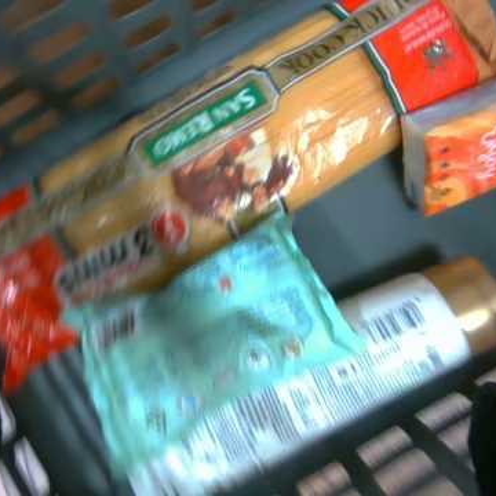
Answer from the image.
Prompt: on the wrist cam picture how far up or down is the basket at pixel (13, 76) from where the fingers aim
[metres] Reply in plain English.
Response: Relative to where the jaws point in the wrist view, the basket is 0.056m up.

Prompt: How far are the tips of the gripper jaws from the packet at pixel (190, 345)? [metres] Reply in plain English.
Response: Distance from the claw tips to the packet at pixel (190, 345) is estimated at 0.115m.

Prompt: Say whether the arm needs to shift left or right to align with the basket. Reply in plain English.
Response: In the photo, the basket is found to the left of the gripper.

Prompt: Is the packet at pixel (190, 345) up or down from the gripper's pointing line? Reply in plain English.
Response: In the end effector's frame, the vertical direction toward the packet at pixel (190, 345) is down.

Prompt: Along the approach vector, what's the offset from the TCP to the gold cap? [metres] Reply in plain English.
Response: The remaining forward travel before the fingers are even with the gold cap is 0.115m.

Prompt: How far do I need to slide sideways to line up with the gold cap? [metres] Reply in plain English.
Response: Compared with the fingertips, the gold cap sits off to the side by 0.117m right.

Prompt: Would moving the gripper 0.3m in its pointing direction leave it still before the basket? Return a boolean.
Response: false

